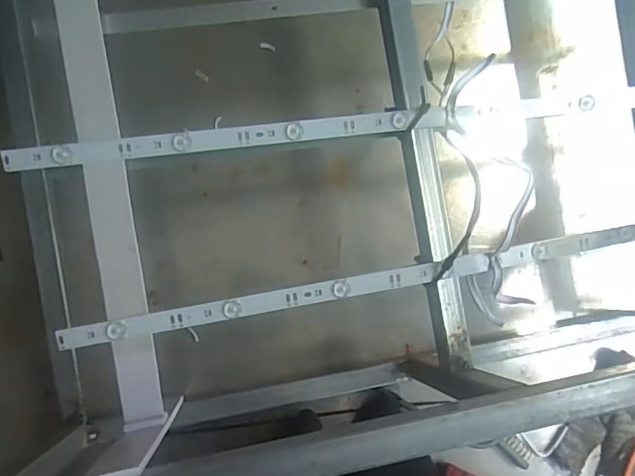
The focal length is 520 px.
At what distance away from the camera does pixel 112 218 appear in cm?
35.0

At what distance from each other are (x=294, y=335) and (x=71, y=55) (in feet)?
0.926

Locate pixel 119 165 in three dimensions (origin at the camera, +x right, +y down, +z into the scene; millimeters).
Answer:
(-132, -48, 353)

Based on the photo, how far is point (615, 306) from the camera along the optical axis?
51.0cm

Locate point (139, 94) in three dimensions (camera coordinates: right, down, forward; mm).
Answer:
(-151, -121, 453)

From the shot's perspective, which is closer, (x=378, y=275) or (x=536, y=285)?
(x=378, y=275)

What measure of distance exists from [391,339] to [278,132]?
225 millimetres

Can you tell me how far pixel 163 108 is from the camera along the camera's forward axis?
18.24 inches

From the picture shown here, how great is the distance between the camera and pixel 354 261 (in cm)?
47.8

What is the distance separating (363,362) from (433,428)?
0.683 ft

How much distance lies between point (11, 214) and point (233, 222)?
7.57 inches

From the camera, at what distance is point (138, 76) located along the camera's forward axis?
0.449 meters

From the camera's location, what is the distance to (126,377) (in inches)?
13.59

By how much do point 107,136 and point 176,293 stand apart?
0.156 meters

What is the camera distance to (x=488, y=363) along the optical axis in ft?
1.615

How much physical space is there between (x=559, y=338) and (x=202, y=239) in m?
0.343

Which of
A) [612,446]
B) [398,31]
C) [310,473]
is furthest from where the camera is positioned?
[612,446]

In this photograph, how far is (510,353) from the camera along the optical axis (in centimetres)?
48.3

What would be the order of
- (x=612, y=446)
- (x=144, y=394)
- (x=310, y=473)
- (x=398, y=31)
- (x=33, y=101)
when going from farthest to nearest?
(x=612, y=446) > (x=33, y=101) > (x=398, y=31) > (x=144, y=394) > (x=310, y=473)

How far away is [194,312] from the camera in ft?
1.155

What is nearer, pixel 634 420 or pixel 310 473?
pixel 310 473

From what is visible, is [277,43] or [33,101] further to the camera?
[277,43]

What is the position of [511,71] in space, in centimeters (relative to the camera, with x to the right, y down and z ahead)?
(19.0, -16.2, 51.4)
